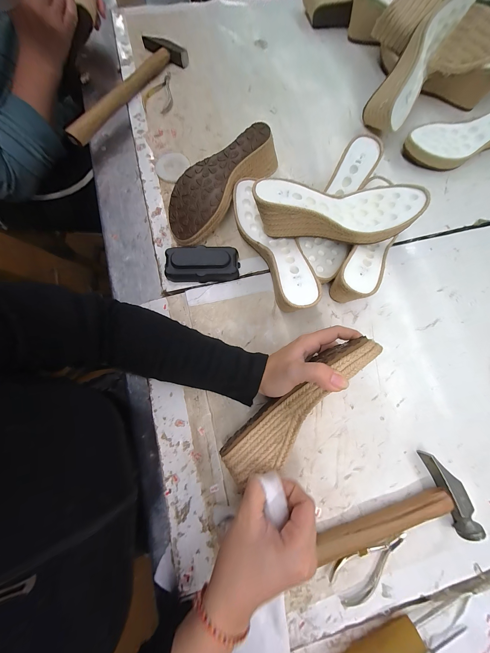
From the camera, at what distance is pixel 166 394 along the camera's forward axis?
308 millimetres

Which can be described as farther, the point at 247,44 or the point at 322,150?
the point at 247,44

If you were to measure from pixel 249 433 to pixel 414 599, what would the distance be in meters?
0.272

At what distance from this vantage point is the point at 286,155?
42.0 centimetres

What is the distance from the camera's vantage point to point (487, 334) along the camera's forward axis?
13.54 inches

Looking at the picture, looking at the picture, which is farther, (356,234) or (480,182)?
(480,182)

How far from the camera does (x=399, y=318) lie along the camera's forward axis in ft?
1.140

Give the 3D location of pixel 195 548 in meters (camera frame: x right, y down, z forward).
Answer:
(-0.058, 0.259, 0.268)

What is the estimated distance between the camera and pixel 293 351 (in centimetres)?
25.7

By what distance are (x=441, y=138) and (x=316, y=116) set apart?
0.220 m

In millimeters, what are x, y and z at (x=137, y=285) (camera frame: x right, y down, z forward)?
(-170, -65, 361)

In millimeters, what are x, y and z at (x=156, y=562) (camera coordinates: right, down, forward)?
(-106, 283, 275)

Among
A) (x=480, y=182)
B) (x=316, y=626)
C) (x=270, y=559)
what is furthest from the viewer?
(x=480, y=182)

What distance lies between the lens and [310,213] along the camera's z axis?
286mm

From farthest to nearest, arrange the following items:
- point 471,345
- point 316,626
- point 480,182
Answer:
1. point 480,182
2. point 471,345
3. point 316,626

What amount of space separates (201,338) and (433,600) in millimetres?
405

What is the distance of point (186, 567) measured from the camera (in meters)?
0.262

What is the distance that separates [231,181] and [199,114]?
0.223 meters

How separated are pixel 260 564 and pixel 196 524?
123 mm

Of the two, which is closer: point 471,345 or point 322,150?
point 471,345

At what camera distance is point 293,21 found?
491 millimetres

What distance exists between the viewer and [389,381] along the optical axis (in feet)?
1.062

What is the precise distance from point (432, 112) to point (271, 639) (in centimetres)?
81.2
